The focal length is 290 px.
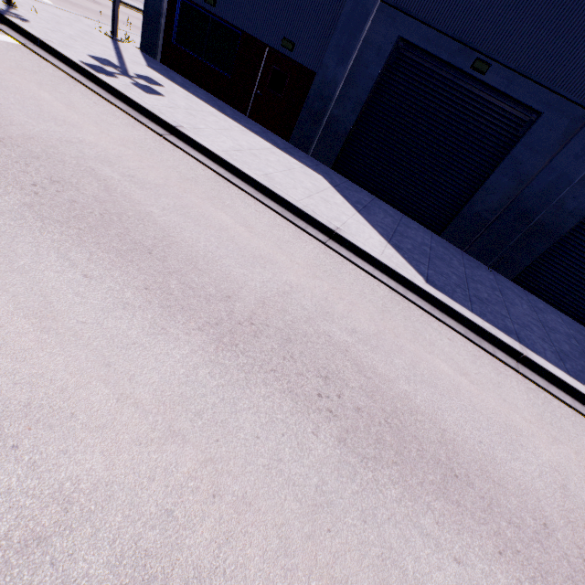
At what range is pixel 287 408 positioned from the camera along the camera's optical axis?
3320 millimetres

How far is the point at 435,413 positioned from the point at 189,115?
9.98 meters

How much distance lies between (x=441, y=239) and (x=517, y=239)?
243cm

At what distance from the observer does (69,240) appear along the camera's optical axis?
3754 millimetres

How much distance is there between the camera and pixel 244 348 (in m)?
3.68

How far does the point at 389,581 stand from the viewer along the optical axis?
251 centimetres

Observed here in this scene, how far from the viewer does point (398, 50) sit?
31.6ft

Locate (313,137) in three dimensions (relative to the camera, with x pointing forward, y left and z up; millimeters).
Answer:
(11320, -831, 5996)

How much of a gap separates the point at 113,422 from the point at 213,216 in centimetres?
412

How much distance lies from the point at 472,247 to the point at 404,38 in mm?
7176

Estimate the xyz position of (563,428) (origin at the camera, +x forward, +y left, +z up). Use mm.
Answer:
(5445, -5045, -2527)

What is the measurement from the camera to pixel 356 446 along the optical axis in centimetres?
333

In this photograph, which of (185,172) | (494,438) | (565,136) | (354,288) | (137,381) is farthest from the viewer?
(565,136)

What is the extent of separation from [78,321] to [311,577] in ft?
10.3

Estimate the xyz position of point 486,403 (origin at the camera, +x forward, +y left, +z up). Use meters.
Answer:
(5.00, -3.32, -1.90)

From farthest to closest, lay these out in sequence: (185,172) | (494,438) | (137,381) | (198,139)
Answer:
(198,139) → (185,172) → (494,438) → (137,381)

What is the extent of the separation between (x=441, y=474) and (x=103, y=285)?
15.2ft

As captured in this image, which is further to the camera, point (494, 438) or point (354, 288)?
point (354, 288)

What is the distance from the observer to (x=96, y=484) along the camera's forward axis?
2178mm

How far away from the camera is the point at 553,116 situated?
8.56 meters

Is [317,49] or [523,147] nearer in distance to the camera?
[523,147]

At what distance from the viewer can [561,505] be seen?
4.01m
